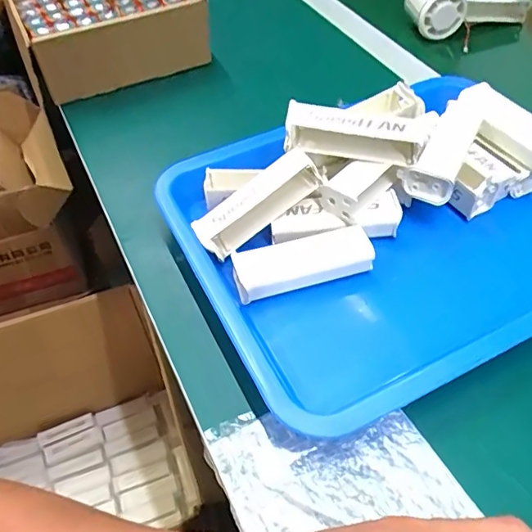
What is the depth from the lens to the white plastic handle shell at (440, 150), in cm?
41.6
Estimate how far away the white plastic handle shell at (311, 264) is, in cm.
37.2
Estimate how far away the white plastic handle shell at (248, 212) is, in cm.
38.4
